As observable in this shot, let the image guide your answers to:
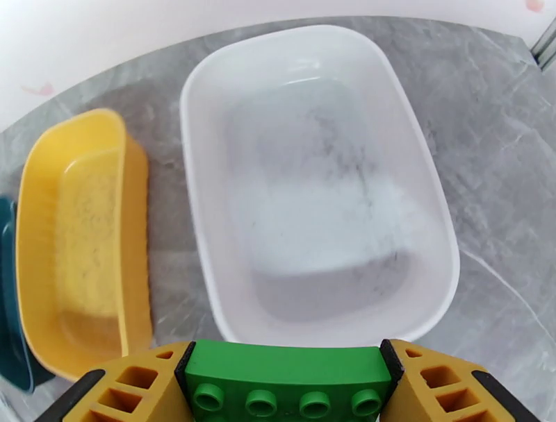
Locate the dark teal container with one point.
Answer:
(10, 299)

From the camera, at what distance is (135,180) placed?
22.5 cm

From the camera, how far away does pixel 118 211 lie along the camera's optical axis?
0.622ft

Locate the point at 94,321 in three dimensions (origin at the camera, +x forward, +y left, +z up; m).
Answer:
(0.239, 0.200, -0.114)

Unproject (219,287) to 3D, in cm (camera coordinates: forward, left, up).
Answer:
(17.7, 4.2, -4.7)

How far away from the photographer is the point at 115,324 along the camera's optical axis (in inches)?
9.33

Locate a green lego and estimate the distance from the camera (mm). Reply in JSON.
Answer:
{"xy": [288, 382], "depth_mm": 59}

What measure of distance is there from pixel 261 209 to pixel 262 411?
0.625 feet

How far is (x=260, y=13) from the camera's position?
271 mm

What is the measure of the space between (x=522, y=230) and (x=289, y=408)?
0.963 ft

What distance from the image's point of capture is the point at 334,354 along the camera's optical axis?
0.069 metres

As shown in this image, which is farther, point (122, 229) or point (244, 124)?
point (244, 124)

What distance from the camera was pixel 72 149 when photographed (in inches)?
9.86

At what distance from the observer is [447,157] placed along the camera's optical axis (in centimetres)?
24.2

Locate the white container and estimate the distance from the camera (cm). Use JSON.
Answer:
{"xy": [320, 209], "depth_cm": 24.1}

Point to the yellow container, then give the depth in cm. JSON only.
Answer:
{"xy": [83, 243], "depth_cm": 25.4}

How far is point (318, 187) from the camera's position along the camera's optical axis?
24.4cm

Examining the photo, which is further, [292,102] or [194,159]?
[292,102]

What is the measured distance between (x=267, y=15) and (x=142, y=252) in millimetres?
283

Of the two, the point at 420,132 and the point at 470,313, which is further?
the point at 470,313

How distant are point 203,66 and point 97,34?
0.187 m
